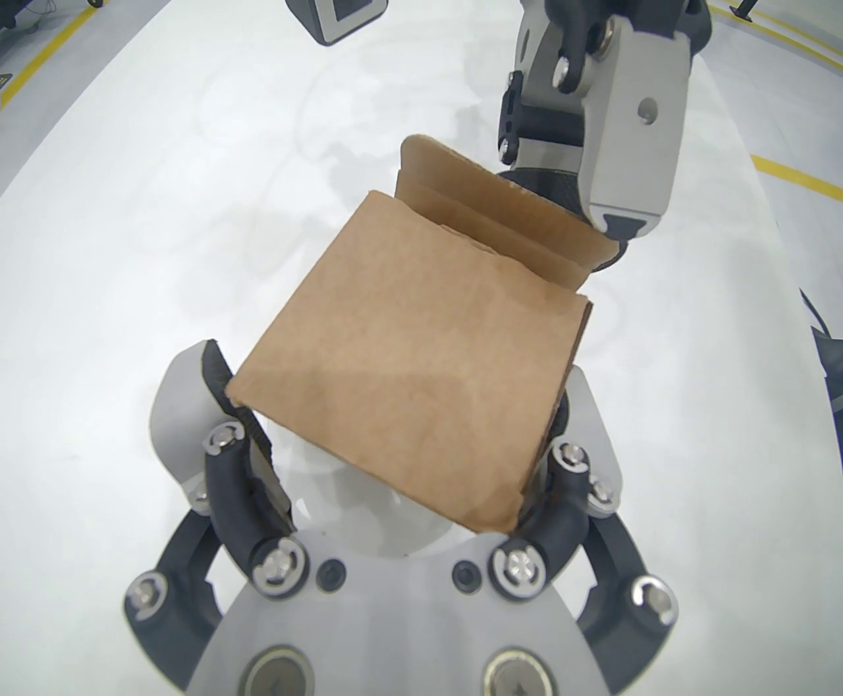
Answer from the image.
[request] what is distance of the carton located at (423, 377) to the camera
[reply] Approx. 0.086 m
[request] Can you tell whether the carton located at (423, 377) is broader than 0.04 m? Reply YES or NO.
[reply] YES
